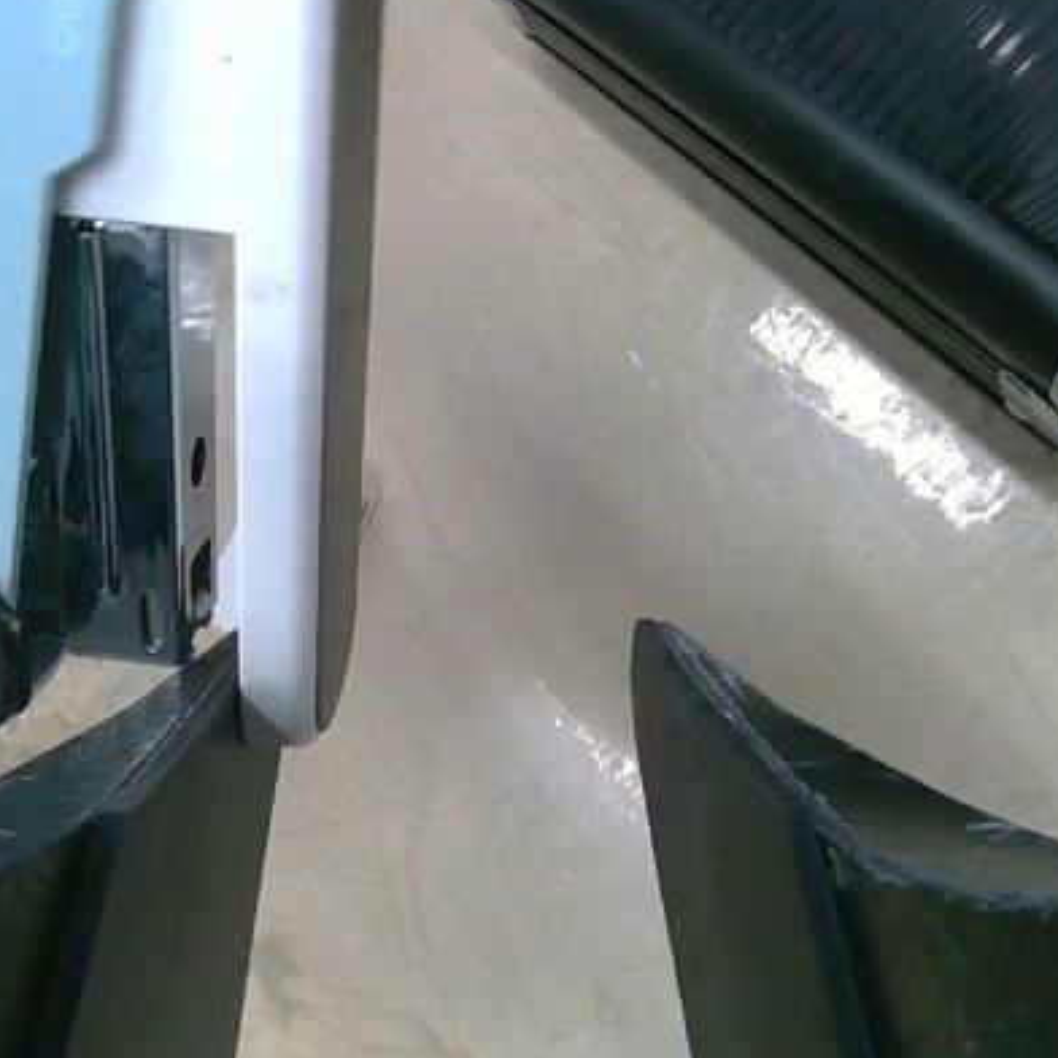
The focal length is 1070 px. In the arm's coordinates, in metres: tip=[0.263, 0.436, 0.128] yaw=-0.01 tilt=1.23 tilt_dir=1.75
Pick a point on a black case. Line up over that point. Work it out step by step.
Black case: at (1008, 82)
Where the gripper would land: (459, 646)
Gap right in the image: about 0.081 m
Gap up in the image: about 0.096 m
Image right, in the arm's axes = (cos(yaw), sin(yaw)) = (cos(-0.01), sin(-0.01)) = (1.000, -0.010)
Image up, in the arm's axes = (-sin(yaw), cos(yaw)) = (0.010, 1.000)
Move = gap right * image right + gap up * image up = 0.081 * (1.000, -0.010) + 0.096 * (0.010, 1.000) = (0.082, 0.095) m
New position = tip + move = (0.263, 0.436) + (0.082, 0.095) = (0.345, 0.531) m
Length of the move = sqrt(0.082^2 + 0.095^2) = 0.125 m
Lined up to begin with (within 0.02 m)? 0.125 >= 0.02, so no
